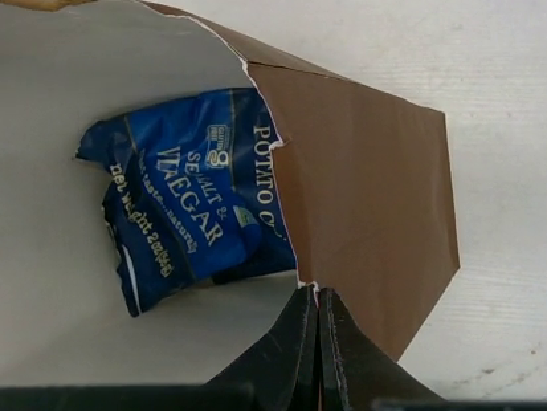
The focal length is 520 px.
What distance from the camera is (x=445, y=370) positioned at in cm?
40.6

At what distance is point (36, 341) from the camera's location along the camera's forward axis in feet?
0.926

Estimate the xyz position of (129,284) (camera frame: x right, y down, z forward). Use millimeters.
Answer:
(-91, 51, 339)

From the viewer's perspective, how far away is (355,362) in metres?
0.088

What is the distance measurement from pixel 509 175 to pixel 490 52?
9.4 centimetres

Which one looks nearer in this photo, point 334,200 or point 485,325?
point 334,200

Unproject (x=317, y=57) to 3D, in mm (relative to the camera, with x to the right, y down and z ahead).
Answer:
(35, -116, 417)

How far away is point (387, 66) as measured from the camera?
0.403 m

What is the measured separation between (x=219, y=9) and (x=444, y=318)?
0.308 metres

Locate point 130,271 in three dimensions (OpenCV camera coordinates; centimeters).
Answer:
(-9.0, 4.2, 33.8)

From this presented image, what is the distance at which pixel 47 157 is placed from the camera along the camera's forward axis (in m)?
0.298

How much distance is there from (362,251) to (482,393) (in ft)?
0.959

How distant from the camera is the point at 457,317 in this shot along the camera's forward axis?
401 mm

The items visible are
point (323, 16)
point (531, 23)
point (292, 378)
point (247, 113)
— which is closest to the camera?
point (292, 378)

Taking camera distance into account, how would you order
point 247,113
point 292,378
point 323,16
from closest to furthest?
point 292,378
point 247,113
point 323,16

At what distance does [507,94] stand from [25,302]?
348 millimetres

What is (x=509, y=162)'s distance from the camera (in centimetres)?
38.4

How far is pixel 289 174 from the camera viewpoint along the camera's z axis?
0.145 m

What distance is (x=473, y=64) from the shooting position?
38.6 cm

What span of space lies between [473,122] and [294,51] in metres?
0.151

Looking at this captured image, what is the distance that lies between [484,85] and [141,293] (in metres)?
0.288

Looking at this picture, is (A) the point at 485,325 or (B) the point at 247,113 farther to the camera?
(A) the point at 485,325

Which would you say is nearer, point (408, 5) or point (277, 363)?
point (277, 363)
